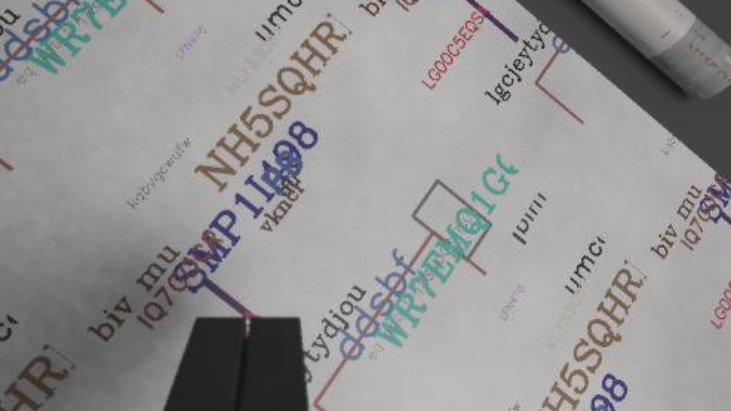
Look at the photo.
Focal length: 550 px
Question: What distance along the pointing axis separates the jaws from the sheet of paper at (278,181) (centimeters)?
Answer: About 6.6 centimeters.

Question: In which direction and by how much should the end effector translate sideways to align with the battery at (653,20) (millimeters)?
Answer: Right by 127 millimeters.

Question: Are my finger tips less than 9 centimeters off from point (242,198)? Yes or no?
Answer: Yes.

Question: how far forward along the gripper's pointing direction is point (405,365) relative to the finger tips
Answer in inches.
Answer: About 1.6 inches.

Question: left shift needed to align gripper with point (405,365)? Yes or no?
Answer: No.

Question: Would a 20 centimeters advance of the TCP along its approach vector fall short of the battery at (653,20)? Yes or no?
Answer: No.

